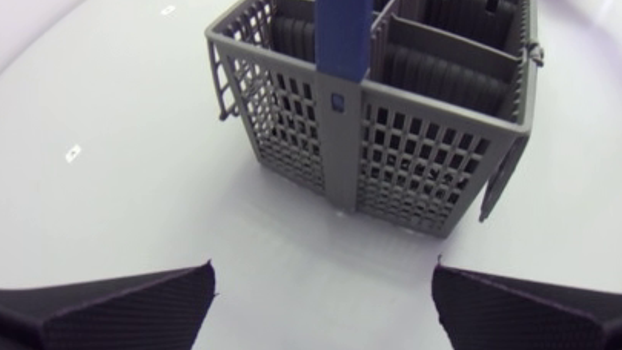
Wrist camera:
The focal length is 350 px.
[request] Report the depth difference of the surface at [85, 223] with respect to the basket near [381, 103]. [cm]
[reply] Just about 10.8 cm.
[request] Camera-to-surface at [300, 22] range (cm)?
[reply] The depth is 18.4 cm.
[request] Give me the range from the camera to the surface at [186, 33]. [cm]
[reply] Somewhere near 36.1 cm.
